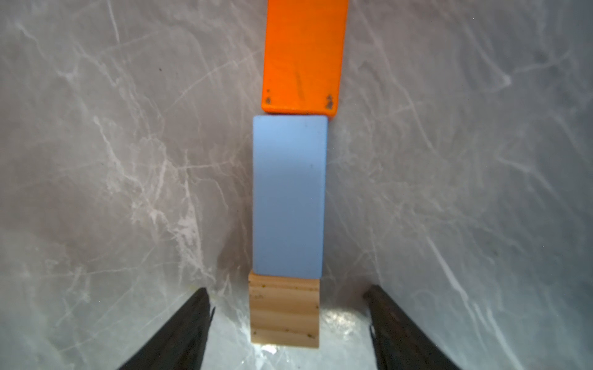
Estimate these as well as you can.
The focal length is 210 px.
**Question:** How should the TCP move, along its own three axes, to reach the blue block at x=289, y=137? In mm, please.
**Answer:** left 1 mm / up 66 mm / forward 14 mm

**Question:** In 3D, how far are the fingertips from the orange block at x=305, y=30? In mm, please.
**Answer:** 103 mm

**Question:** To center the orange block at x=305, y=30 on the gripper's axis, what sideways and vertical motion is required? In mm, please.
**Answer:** right 5 mm / up 100 mm

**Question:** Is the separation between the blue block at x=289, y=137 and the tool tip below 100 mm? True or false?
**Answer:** true

